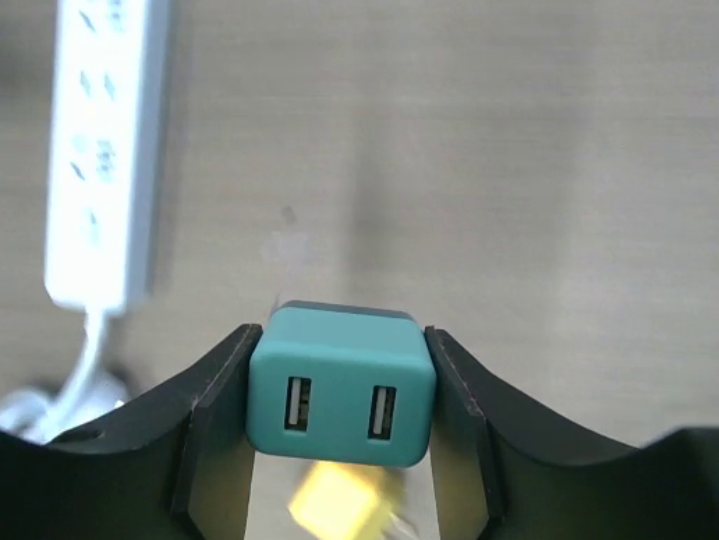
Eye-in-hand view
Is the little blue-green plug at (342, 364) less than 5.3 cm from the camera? No.
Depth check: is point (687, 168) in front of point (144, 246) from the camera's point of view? Yes.
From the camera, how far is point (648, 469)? About 4.2 cm.
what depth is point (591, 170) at About 25.1 cm.
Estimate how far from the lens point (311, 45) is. About 26.4 cm.
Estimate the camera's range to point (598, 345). About 26.1 cm.
